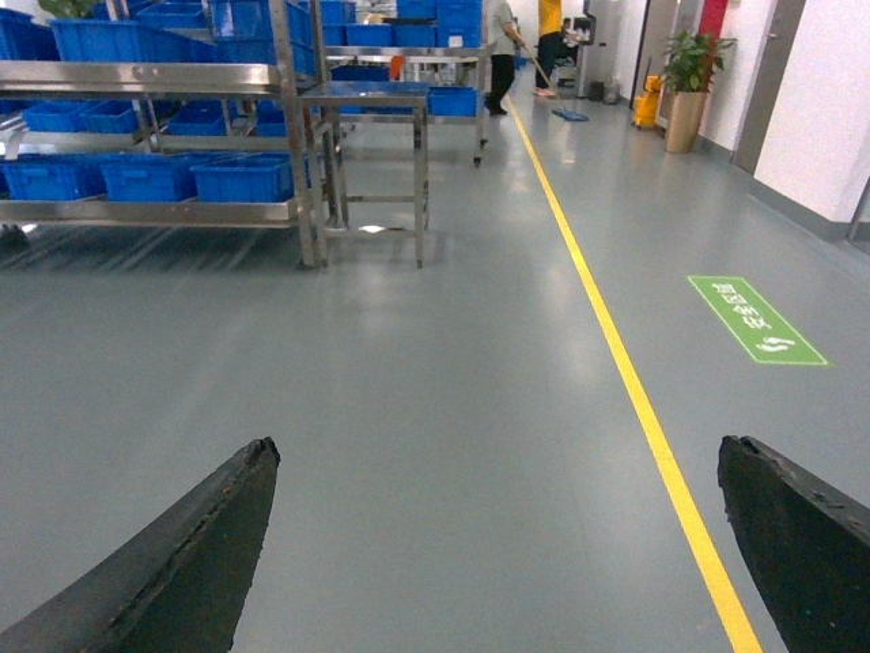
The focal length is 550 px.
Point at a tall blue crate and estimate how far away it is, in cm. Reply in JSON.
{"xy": [261, 177], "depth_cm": 231.8}
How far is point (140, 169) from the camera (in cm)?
235.8
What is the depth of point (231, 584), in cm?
8.4
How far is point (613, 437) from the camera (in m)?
1.607
